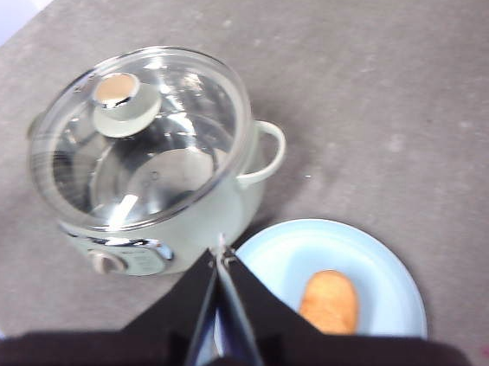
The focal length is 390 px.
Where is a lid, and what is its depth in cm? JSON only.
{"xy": [131, 158], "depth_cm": 52.2}
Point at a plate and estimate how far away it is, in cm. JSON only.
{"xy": [287, 252], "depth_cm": 43.5}
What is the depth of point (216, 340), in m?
0.291
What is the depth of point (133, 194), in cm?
51.1
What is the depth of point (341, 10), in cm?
64.4
